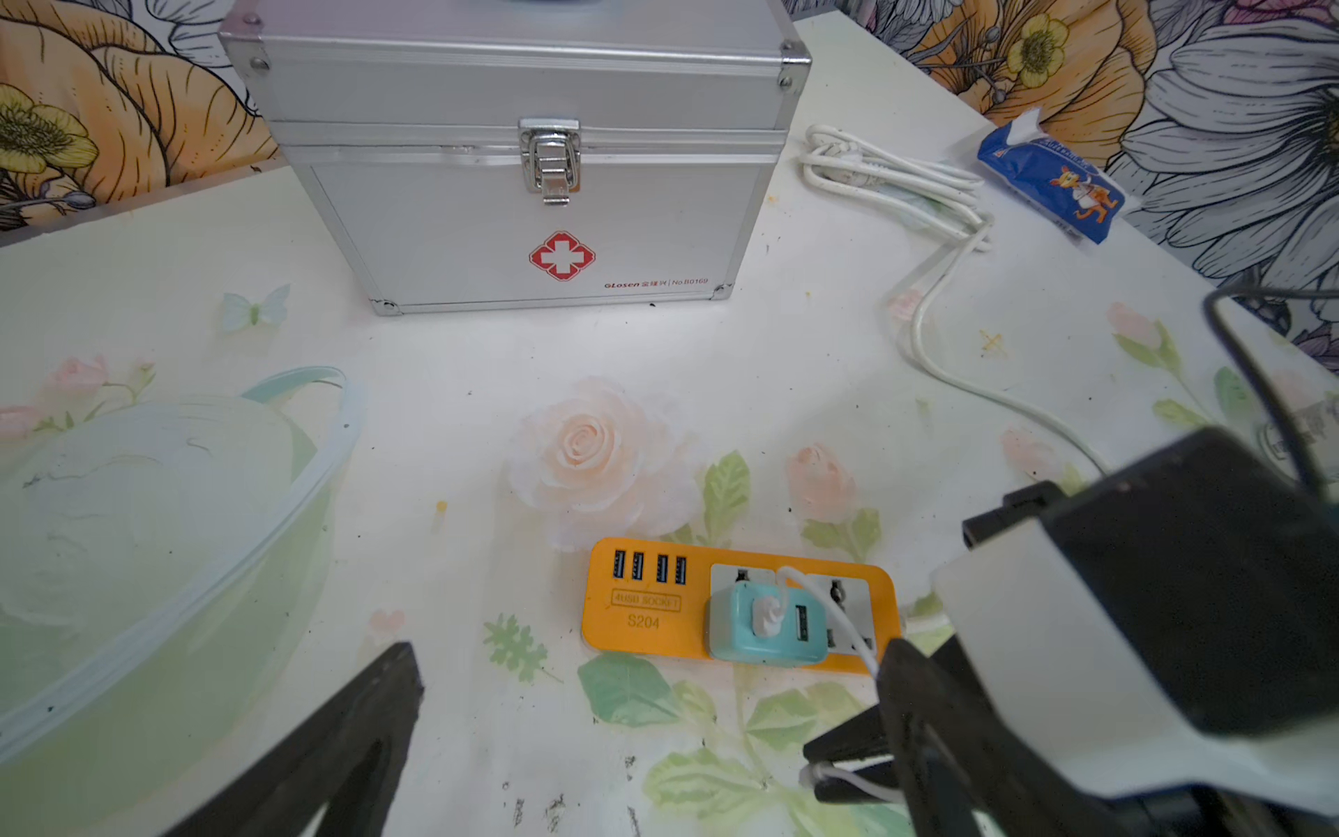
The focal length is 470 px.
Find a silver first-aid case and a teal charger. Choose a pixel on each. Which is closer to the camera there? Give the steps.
Silver first-aid case: pixel (532, 152), depth: about 23.2 cm
Teal charger: pixel (797, 646), depth: about 19.1 cm
Compare the depths: 19.1 < 23.2
Closer to the camera: teal charger
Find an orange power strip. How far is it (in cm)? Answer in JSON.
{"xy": [653, 582], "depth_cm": 23.6}
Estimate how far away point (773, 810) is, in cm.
22.3
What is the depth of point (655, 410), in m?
0.32
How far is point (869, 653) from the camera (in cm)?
20.4
